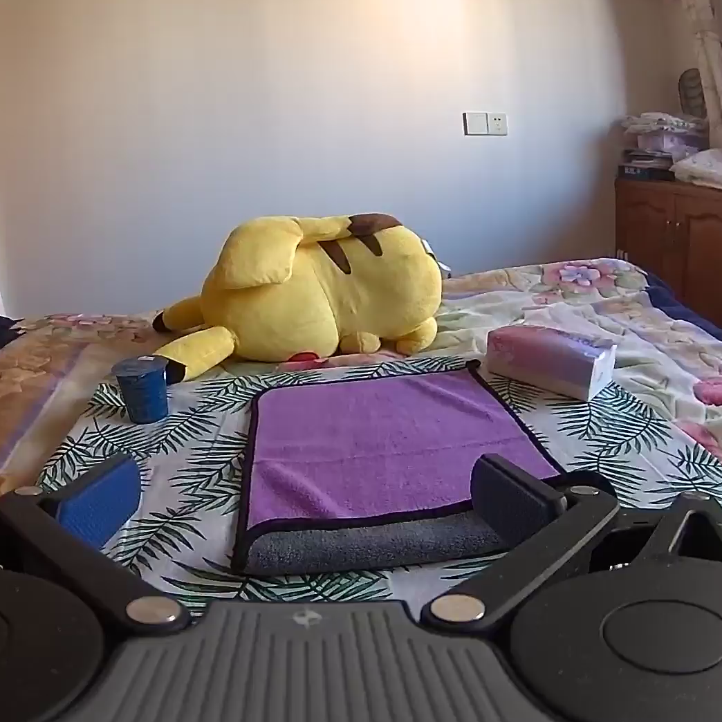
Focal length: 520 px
If someone pokes the left side of the blue cup near (142, 390) from the camera's perspective, does it slide farther or closer with respect to the yellow plush toy near (319, 290)? Closer.
If you cut the photo vertically between the tissue pack near (554, 362) and the yellow plush toy near (319, 290), would the yellow plush toy near (319, 290) be on the left-hand piece? Yes.
To slide the tissue pack near (554, 362) to the nearest side edge of the photo, which way should it move, right or left? Right.
Claim one: the blue cup near (142, 390) is bigger than the yellow plush toy near (319, 290). Claim two: the yellow plush toy near (319, 290) is bigger than the blue cup near (142, 390). Which claim is true, claim two or claim one? Claim two.
